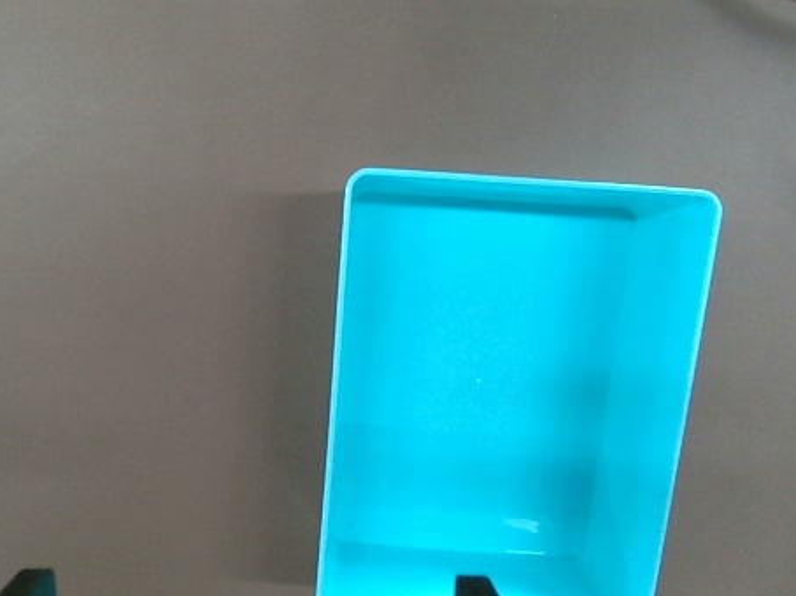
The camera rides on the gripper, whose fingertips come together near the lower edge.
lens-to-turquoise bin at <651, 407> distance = 0.496 metres
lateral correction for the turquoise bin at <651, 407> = right
